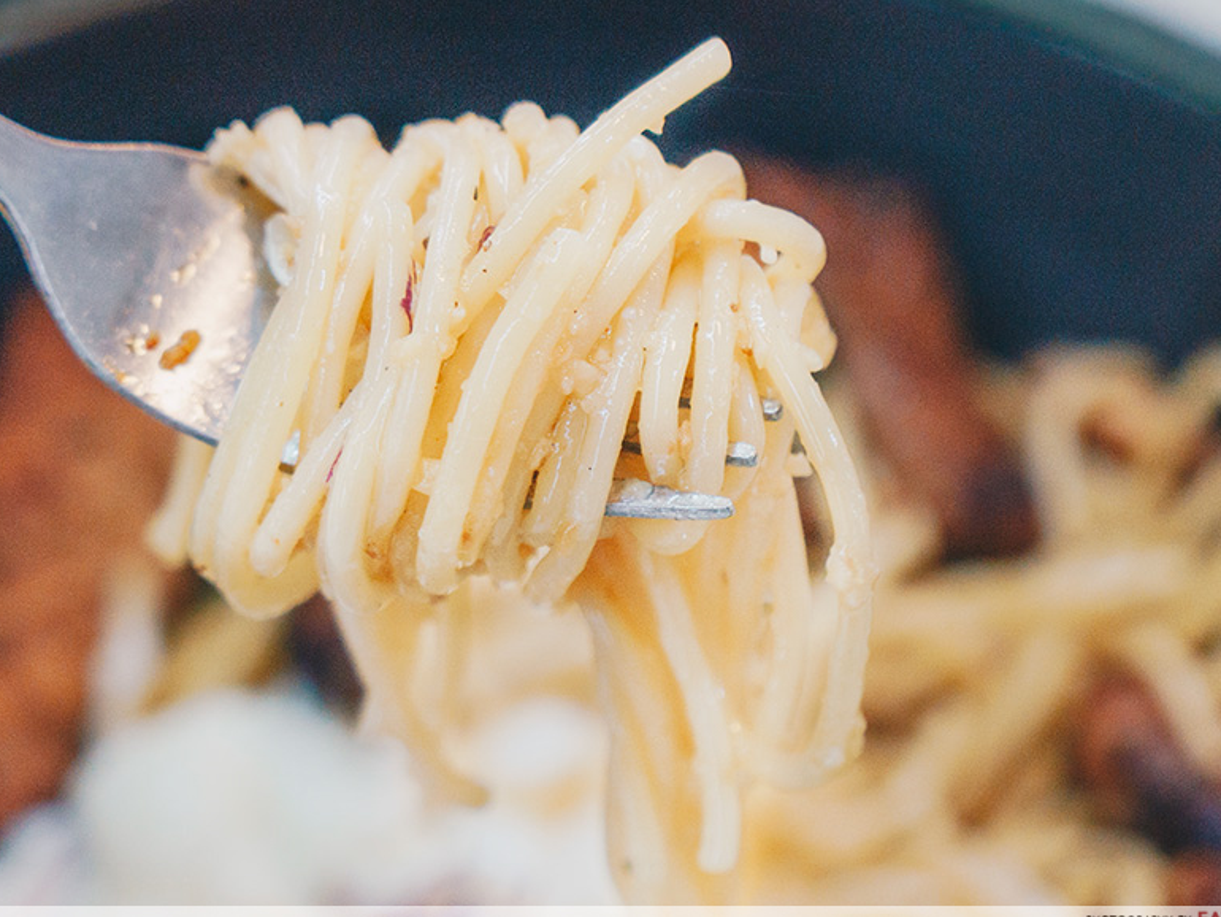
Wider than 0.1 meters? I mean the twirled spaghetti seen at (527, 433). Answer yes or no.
No
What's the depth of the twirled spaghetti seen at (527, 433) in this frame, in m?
About 0.113 meters
